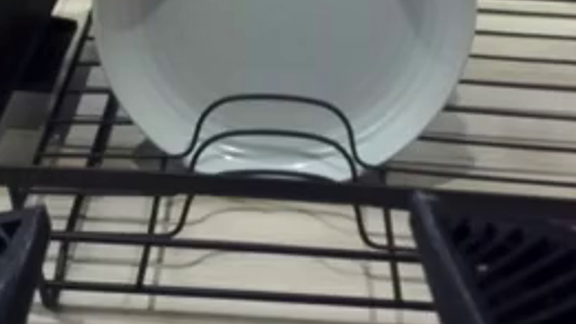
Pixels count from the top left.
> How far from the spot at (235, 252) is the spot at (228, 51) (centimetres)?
about 10.1 centimetres
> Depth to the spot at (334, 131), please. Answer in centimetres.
about 40.5 centimetres
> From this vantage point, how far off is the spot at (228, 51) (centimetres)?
about 39.3 centimetres
